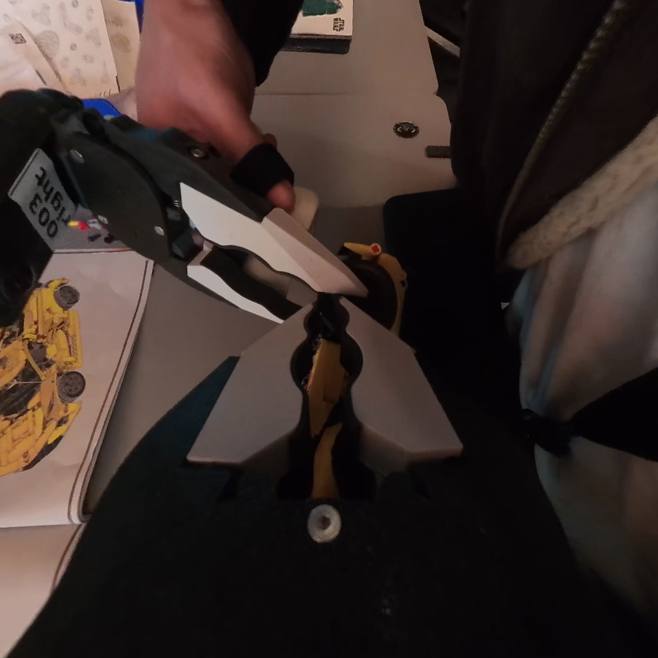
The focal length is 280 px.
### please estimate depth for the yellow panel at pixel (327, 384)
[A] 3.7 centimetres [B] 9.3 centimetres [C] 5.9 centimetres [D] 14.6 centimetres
D

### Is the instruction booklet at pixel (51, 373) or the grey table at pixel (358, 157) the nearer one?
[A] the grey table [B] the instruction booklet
B

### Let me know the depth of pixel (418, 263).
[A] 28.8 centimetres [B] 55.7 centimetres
A

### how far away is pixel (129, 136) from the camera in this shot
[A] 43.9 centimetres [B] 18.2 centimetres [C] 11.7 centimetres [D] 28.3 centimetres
C

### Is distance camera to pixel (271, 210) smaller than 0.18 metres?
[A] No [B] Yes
B

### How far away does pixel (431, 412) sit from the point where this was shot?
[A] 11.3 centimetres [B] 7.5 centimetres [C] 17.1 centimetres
B

